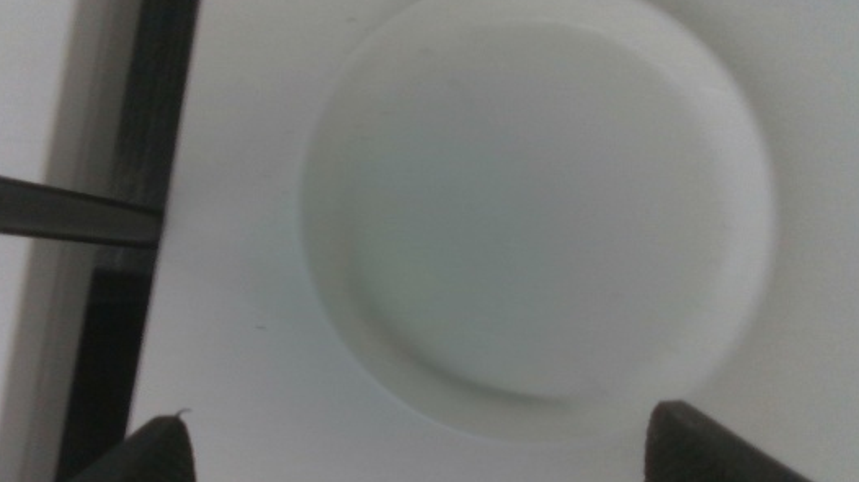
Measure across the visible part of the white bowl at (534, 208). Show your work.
Real size ~ 18.6 cm
Edge pixels: (302, 209), (774, 209)
Apparent size = 774 - 302 = 472 px
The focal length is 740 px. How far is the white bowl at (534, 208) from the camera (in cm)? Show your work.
Distance from the camera = focal length * real size / apparent size = 740 * 18.6 / 472 = 29.2 cm
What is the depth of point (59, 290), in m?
0.325
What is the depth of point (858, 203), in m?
0.293
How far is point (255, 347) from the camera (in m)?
0.308
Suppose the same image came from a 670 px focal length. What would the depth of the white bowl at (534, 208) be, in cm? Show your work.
Distance from the camera = focal length * real size / apparent size = 670 * 18.6 / 472 = 26.4 cm
